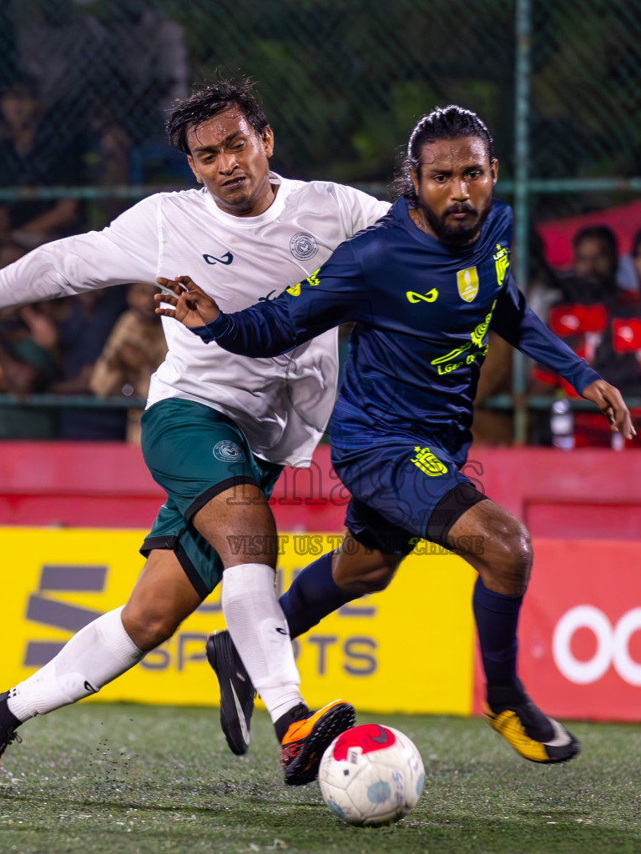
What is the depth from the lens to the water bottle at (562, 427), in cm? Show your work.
Edge pixels: (560, 397), (563, 449)
True size across the view ≈ 24.9 cm
Apparent size = sqrt((563 - 560)^2 + (449 - 397)^2) = 52 px
Focal length ≈ 2910 px
Depth = focal length * true size / apparent size = 2910 * 24.9 / 52 = 1393.4 cm
